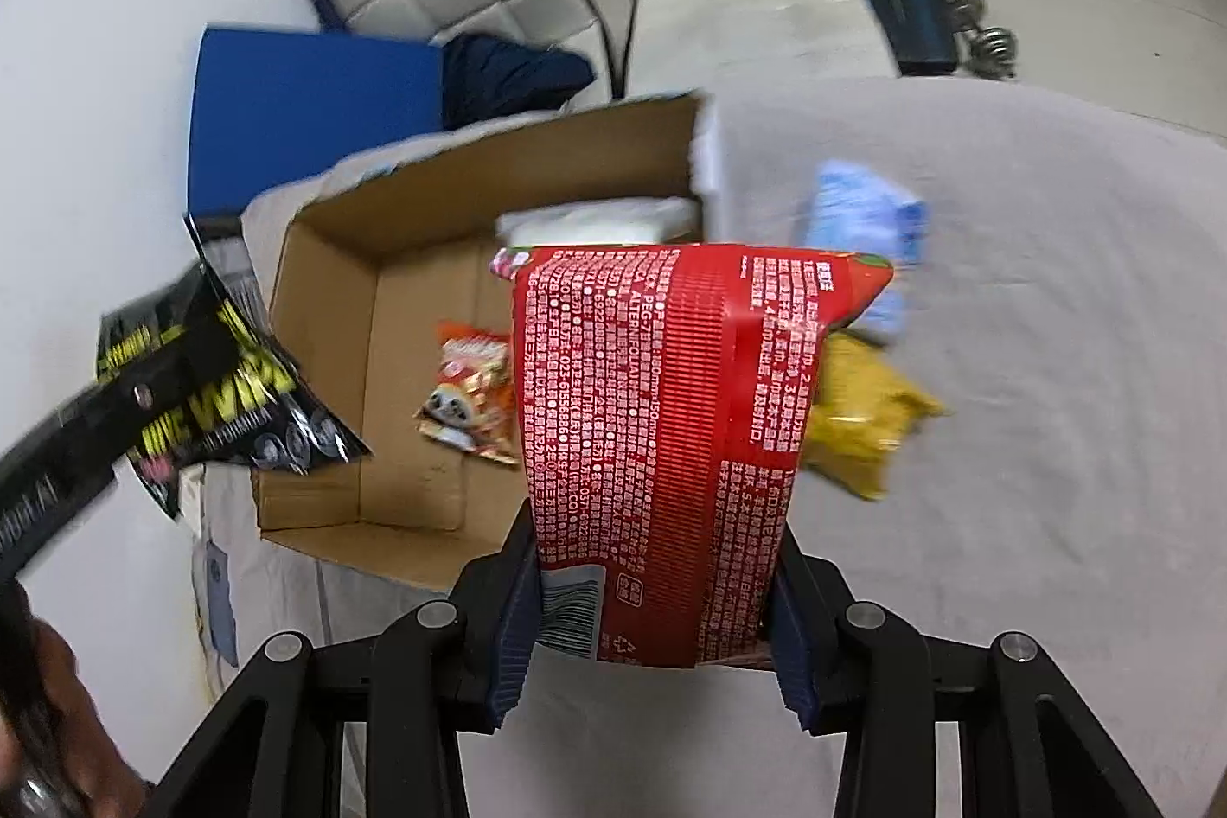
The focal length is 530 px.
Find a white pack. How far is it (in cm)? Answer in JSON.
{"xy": [601, 220], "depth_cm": 30.9}
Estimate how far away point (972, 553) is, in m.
0.261
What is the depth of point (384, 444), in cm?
40.6
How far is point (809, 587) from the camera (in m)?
0.087
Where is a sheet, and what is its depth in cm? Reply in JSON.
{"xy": [1085, 393], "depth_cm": 24.8}
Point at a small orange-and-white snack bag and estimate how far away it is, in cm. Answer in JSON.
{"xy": [472, 393], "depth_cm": 33.0}
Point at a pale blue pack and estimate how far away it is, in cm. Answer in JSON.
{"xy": [870, 220], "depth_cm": 27.7}
